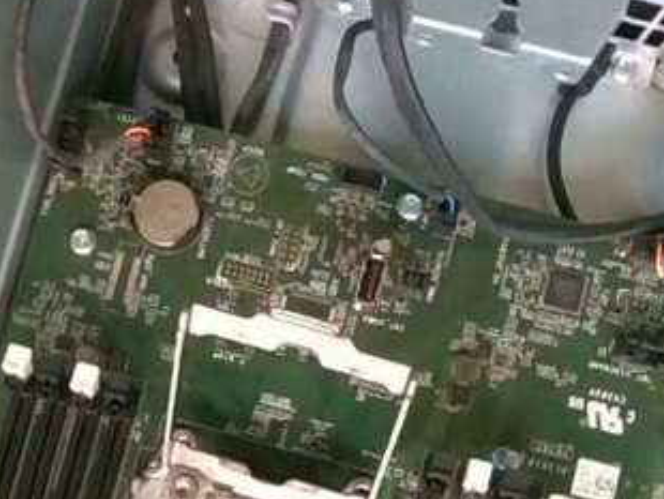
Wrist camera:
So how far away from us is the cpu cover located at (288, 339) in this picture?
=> Maybe 26 cm.
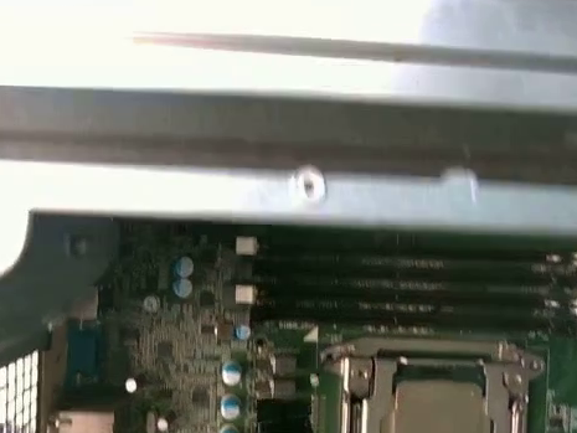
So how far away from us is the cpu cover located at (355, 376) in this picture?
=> Maybe 22 cm.
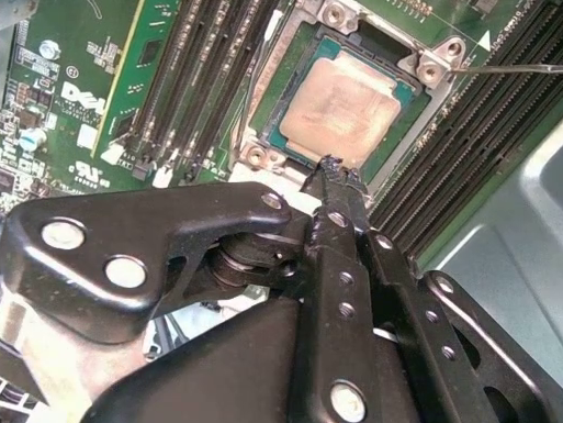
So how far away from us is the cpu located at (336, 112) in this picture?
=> Maybe 19 cm.
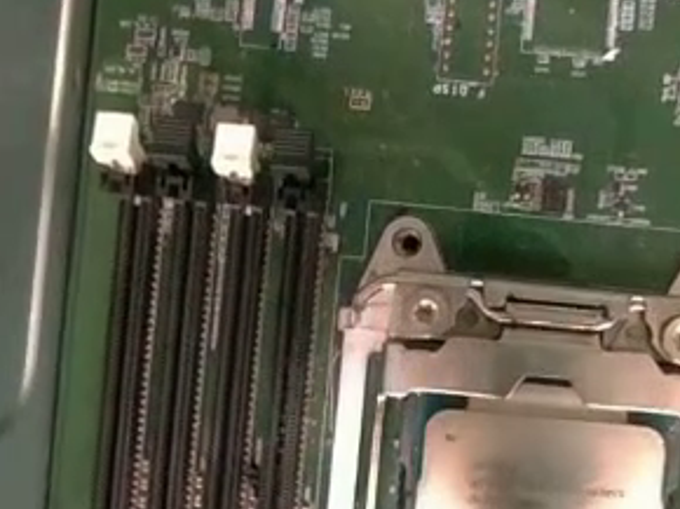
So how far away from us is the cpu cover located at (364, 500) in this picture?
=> Maybe 17 cm.
